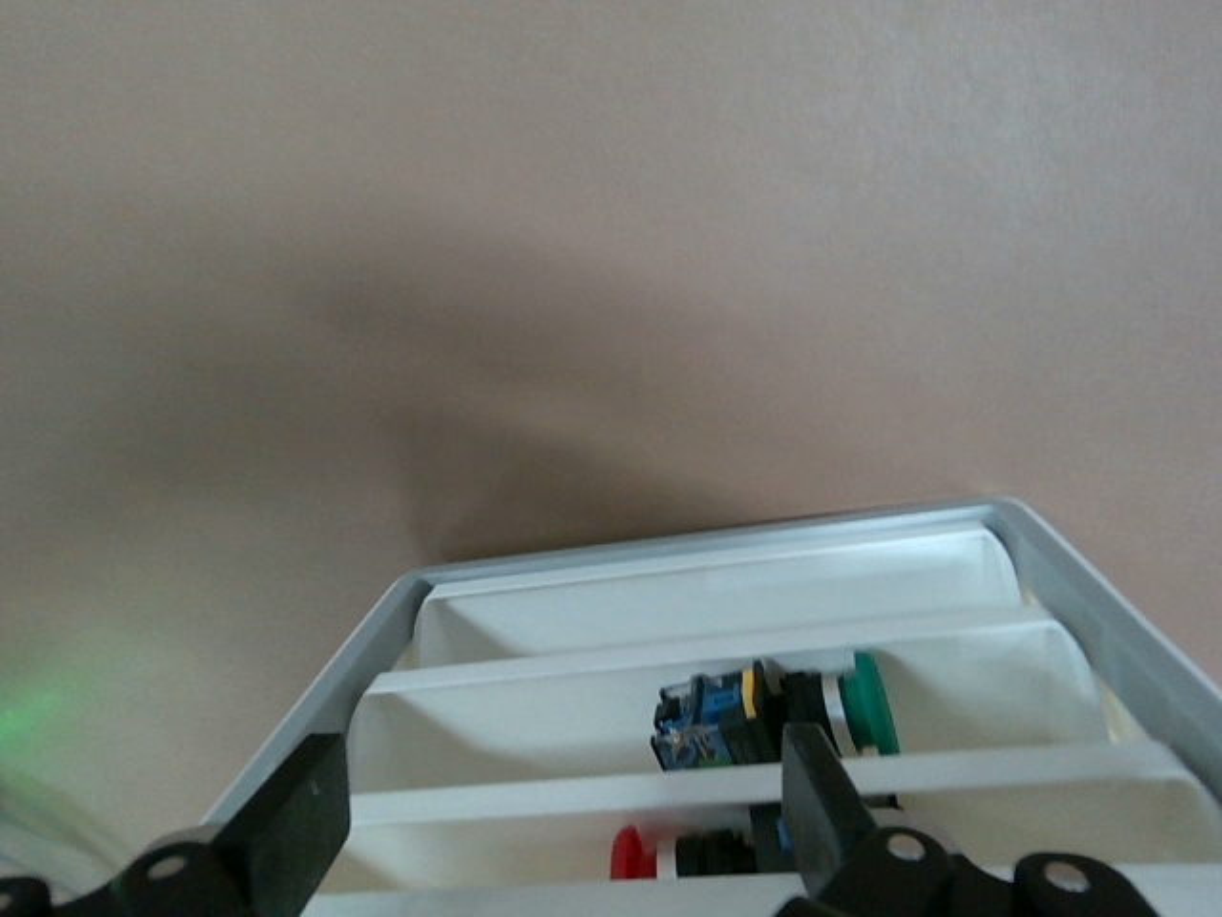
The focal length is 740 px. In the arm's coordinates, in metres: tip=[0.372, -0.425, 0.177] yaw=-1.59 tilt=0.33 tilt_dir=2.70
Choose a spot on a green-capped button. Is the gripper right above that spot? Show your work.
Green-capped button: pixel (867, 702)
Spot straight below the gripper: (647, 454)
Gap right in the image: about 0.080 m
Gap up in the image: about -0.038 m
Image right, in the arm's axes = (cos(yaw), sin(yaw)) = (cos(-1.59), sin(-1.59)) = (-0.019, -1.000)
Image up, in the arm's axes = (-sin(yaw), cos(yaw)) = (1.000, -0.019)
Move = gap right * image right + gap up * image up = 0.080 * (-0.019, -1.000) + (-0.038) * (1.000, -0.019) = (-0.040, -0.079) m
New position = tip + move = (0.372, -0.425) + (-0.040, -0.079) = (0.332, -0.504) m
Length of the move = sqrt((-0.040)^2 + (-0.079)^2) = 0.089 m
Lined up (within 0.02 m)? 0.089 >= 0.02, so no
